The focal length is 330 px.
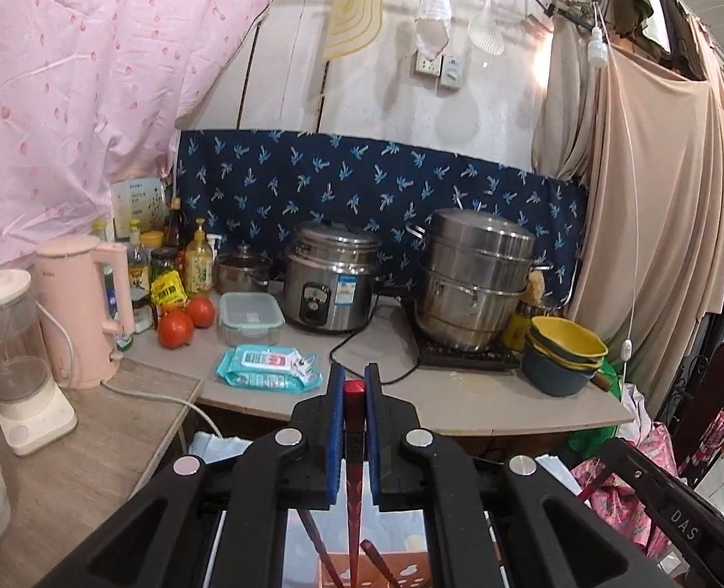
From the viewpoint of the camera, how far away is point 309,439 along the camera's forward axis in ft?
0.270

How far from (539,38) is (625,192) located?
71.0cm

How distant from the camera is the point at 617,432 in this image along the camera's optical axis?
72.0 centimetres

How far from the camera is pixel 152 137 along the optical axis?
746 mm

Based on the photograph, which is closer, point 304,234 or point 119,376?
point 119,376

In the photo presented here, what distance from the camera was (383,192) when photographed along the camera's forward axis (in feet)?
3.256

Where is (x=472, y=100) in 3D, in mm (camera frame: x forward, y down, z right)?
(1000, -689, 402)

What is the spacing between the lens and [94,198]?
1.991 feet

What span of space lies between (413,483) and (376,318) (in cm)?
93.8

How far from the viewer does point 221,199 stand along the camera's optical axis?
39.76 inches

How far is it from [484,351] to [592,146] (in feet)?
2.777

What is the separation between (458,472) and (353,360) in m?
0.701

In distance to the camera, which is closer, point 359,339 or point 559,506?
point 559,506

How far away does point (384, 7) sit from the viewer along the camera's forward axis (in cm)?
86.1

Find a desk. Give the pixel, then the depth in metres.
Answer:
(462, 400), 0.670 metres

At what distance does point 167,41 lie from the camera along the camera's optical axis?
1.904 ft

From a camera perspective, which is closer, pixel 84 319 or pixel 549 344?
pixel 84 319

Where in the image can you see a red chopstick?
[354,497]

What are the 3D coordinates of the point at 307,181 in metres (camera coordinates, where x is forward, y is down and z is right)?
(0.981, -0.347, -0.168)
